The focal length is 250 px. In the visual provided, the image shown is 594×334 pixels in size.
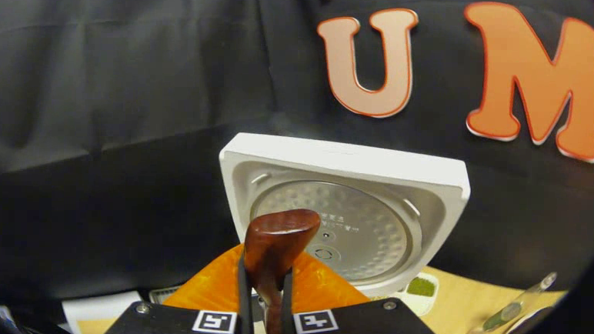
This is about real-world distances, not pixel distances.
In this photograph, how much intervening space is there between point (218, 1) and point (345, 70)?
55.6 cm

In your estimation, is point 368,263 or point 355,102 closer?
point 368,263

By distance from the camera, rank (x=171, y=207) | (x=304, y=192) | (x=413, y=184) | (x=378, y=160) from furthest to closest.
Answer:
(x=171, y=207) > (x=304, y=192) > (x=378, y=160) > (x=413, y=184)

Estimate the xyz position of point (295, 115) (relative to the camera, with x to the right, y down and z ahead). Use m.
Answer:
(-0.005, -0.205, 0.851)

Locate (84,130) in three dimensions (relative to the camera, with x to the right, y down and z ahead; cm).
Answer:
(-63.2, -10.1, 53.0)

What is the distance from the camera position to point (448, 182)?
0.538 feet

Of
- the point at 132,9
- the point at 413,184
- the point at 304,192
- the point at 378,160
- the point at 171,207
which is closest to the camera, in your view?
the point at 413,184

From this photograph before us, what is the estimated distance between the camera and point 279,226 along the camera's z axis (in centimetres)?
9.9

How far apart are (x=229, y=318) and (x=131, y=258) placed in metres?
1.066

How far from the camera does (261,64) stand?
2.930 feet

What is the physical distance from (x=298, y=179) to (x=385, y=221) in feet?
0.305

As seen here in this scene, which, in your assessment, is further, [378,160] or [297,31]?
[297,31]

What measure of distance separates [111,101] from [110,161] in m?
0.227

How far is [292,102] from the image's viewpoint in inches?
32.99

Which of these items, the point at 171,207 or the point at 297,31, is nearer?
the point at 297,31

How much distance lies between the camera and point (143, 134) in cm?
66.2

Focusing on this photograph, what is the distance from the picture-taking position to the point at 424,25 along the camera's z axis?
40.9 cm

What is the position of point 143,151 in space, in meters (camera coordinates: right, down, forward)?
(-0.514, -0.047, 0.717)

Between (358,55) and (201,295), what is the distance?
25.79 inches

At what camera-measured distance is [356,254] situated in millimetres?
259

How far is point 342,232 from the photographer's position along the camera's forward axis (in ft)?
0.822

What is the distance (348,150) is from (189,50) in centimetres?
72.2

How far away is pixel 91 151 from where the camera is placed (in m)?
0.571
